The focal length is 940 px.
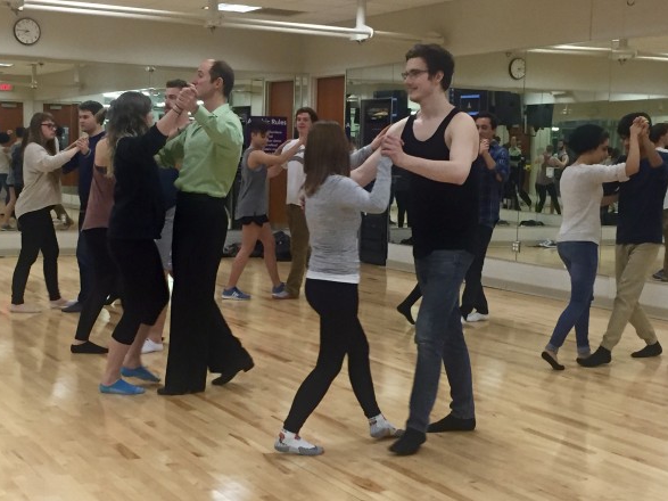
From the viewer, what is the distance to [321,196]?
386 cm

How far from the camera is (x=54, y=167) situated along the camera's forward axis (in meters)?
6.89

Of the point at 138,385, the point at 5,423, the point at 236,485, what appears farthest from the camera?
the point at 138,385

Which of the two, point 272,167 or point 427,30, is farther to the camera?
point 427,30

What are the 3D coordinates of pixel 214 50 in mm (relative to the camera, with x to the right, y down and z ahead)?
(-1566, -2618, 12349)

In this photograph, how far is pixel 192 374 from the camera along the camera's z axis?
195 inches

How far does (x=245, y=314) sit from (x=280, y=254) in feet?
12.4

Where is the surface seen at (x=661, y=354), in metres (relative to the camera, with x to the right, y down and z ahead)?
(2.24, 0.71, 6.40)

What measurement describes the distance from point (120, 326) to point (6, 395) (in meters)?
0.71

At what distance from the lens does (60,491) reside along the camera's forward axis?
353cm

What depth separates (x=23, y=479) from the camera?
11.9 feet

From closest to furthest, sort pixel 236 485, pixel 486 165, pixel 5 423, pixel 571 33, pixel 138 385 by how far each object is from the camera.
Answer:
pixel 236 485, pixel 5 423, pixel 138 385, pixel 486 165, pixel 571 33

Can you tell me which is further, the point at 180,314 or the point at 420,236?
the point at 180,314

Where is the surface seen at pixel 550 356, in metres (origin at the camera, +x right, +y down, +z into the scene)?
(1.34, 0.66, 5.80)

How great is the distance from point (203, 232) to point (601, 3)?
5.40m

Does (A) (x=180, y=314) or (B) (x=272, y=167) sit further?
(B) (x=272, y=167)

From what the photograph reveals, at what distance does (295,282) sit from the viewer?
829cm

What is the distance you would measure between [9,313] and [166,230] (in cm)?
147

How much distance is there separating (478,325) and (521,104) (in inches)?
122

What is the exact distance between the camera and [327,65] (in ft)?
41.1

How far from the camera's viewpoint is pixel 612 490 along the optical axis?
3.69m

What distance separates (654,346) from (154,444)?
145 inches

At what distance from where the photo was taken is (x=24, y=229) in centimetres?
710
